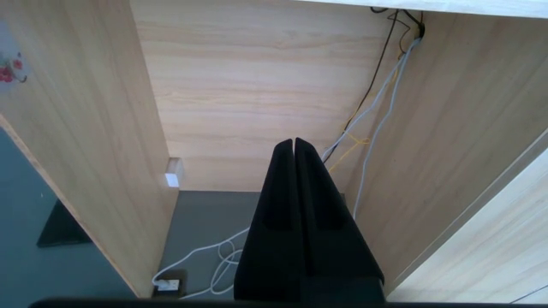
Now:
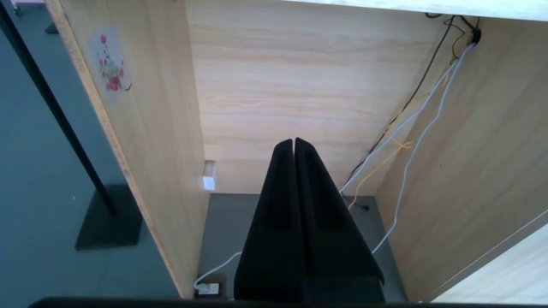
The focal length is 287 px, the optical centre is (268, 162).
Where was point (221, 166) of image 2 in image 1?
[186, 163]
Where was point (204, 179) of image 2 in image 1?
[166, 176]
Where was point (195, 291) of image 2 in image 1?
[154, 287]
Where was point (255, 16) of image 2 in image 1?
[199, 13]
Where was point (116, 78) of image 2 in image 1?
[6, 69]
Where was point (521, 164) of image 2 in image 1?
[454, 158]
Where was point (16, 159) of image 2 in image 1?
out of view
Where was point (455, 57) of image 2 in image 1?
[402, 52]
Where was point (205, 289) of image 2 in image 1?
[165, 285]
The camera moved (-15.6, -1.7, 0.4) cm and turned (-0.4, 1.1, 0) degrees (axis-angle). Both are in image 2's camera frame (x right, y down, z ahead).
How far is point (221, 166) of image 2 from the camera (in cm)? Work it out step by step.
In image 1: (186, 163)
Lens distortion: small
With the camera's turn undone = (186, 163) rotated by (0.4, -1.1, 0) degrees = (180, 161)
Parallax in x = 180 - 221 = -41 px
Pixels from centre = 180 - 268 = -88 px
Depth = (focal length * move right - pixels from centre * move ahead) / parallax = (287 * (-15.6) - (-88) * 0.4) / (-41) = (-4477.2 - (-35.2)) / (-41) = -4442 / (-41) = 108.3 cm
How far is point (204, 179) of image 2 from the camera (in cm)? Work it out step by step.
In image 1: (166, 176)
Lens distortion: small
With the camera's turn undone = (166, 176) rotated by (0.4, -1.1, 0) degrees = (160, 174)
Parallax in x = 160 - 204 = -44 px
Pixels from centre = 160 - 268 = -108 px
Depth = (focal length * move right - pixels from centre * move ahead) / parallax = (287 * (-15.6) - (-108) * 0.4) / (-44) = (-4477.2 - (-43.2)) / (-44) = -4434 / (-44) = 100.8 cm
